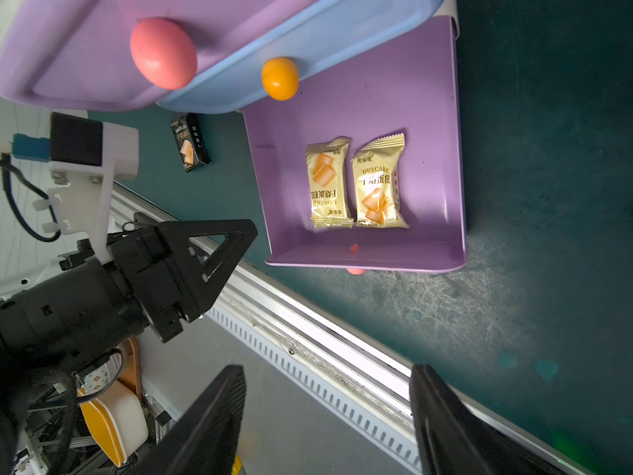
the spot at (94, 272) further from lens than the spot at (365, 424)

no

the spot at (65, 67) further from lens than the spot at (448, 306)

no

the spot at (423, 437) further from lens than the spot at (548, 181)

no

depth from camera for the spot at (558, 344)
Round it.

About 23 cm.

